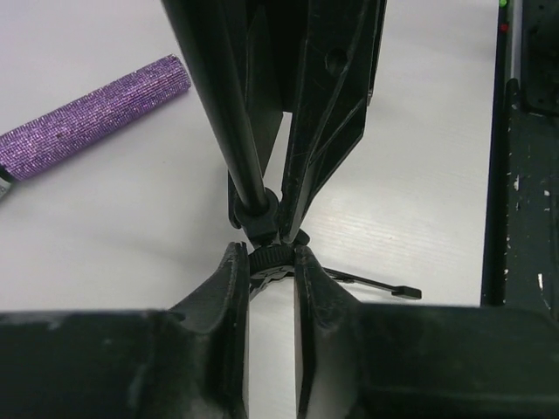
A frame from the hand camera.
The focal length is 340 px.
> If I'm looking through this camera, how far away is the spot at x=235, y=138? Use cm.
About 9.1cm
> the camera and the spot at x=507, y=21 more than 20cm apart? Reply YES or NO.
YES
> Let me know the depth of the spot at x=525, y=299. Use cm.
About 29.1cm
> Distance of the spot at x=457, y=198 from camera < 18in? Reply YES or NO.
YES
